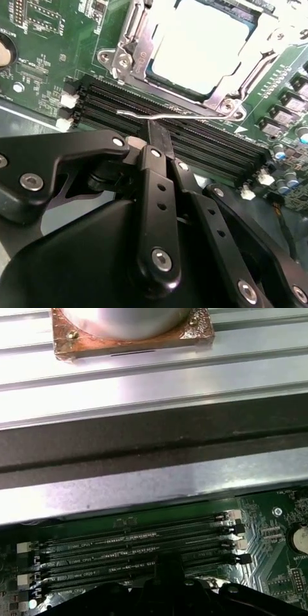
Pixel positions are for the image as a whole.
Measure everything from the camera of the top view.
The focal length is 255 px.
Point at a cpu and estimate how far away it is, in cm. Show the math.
Pixel: (202, 46)
Endpoints: (166, 34), (236, 63)
Span in the image = sqrt((236 - 166)^2 + (63 - 34)^2) = 76 px
Real span: about 4.3 cm
Depth = focal length * real span / span in the image = 255 * 4.3 / 76 = 14.4 cm
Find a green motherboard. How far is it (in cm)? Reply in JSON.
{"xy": [44, 39], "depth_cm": 15.8}
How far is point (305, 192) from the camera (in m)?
0.21
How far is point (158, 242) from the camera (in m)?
0.07
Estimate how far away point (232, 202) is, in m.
0.12
